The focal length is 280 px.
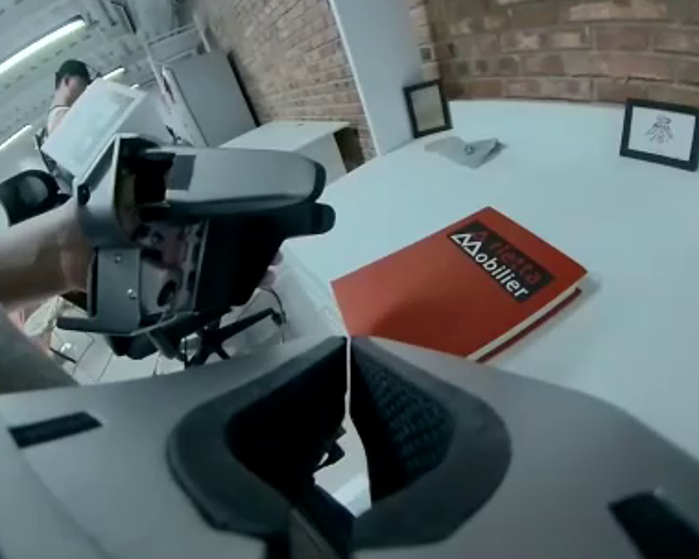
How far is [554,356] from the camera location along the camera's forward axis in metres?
0.242

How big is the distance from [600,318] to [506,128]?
0.529m

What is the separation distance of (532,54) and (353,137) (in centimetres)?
95.6

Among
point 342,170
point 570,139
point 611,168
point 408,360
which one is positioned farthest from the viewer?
point 342,170

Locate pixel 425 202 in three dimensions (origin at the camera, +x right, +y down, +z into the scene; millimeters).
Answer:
(140, -138, 488)

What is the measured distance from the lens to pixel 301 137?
122.8cm

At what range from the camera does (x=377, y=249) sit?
43.9 cm

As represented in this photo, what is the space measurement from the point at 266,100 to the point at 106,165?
2.258 meters

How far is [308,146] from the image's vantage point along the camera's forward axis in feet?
3.723

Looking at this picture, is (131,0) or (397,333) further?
(131,0)

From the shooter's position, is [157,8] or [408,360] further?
[157,8]

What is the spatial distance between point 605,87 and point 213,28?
10.017 ft

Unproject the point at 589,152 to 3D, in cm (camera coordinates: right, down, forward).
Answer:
(49.1, -22.7, 41.7)

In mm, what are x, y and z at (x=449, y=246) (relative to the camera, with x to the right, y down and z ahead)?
(127, -39, 343)

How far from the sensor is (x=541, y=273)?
265 mm

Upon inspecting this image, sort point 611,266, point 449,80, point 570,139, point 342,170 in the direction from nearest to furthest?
point 611,266 < point 570,139 < point 449,80 < point 342,170

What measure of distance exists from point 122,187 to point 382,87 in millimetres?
689

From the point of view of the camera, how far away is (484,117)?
592 millimetres

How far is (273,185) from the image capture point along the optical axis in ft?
0.434

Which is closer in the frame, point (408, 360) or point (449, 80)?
point (408, 360)

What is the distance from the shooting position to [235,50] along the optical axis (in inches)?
67.77

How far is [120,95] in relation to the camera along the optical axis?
11.7 cm

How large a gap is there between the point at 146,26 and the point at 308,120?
3.311 meters
